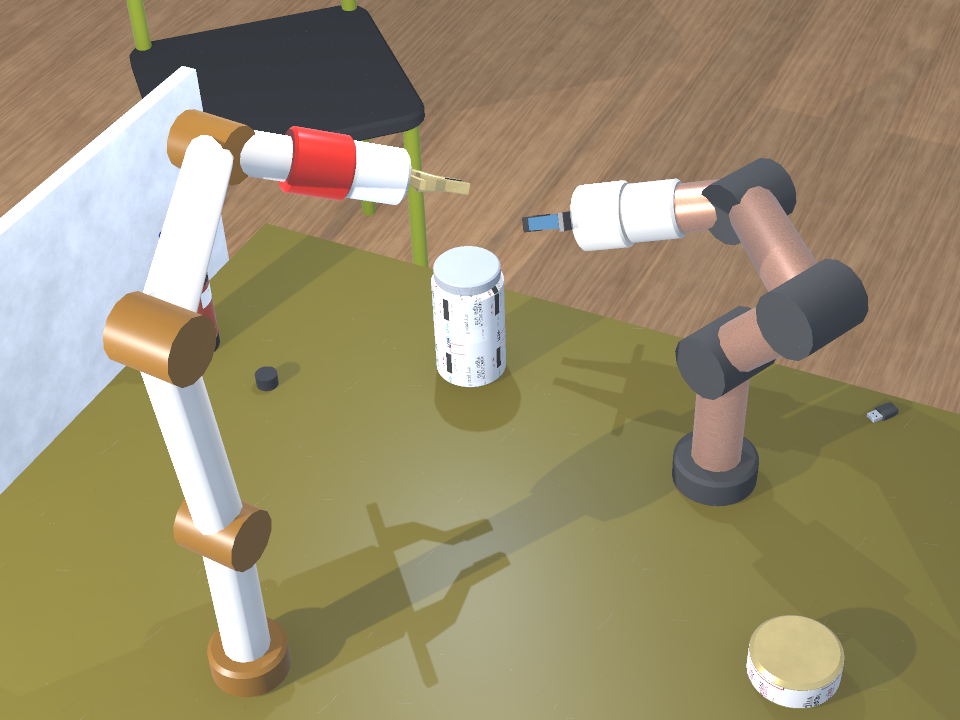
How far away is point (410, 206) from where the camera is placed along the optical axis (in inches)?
104.59

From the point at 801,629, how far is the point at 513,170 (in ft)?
6.35

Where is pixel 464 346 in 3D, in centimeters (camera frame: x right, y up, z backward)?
(-1.7, 1.5, -166.6)

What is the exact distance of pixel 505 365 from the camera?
1726 mm

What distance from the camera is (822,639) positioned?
1389mm

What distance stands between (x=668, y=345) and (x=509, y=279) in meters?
1.20

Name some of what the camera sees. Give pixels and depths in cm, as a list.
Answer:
- can (795,661): 137.1 cm
- cap (266,378): 171.2 cm

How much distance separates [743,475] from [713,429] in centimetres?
6.7

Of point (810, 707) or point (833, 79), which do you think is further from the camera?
point (833, 79)

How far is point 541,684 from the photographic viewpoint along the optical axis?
140.4cm

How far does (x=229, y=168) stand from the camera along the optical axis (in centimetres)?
136.4

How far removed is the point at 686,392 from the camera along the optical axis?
169.5cm

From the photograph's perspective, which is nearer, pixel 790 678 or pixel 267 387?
pixel 790 678

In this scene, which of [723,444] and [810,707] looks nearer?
[810,707]

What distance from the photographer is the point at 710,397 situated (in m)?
1.47

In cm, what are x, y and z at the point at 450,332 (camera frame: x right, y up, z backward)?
(-3.2, 3.0, -166.0)

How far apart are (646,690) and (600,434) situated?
0.34 metres

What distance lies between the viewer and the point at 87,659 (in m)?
1.44
